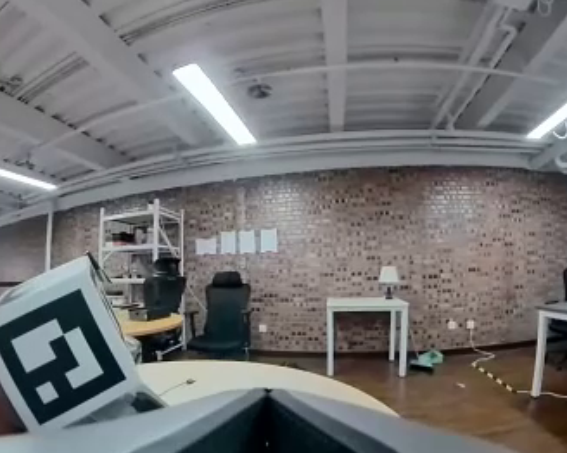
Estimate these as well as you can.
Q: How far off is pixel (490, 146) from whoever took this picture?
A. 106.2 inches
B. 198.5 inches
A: A
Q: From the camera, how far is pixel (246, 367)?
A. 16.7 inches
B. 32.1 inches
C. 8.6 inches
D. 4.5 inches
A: B
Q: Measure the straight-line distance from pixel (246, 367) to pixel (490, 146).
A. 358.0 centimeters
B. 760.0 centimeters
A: A
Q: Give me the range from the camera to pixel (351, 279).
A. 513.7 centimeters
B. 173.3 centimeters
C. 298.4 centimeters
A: C
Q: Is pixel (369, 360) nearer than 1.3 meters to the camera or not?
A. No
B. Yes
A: A
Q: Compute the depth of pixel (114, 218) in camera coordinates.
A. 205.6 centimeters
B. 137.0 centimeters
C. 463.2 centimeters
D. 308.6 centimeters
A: D
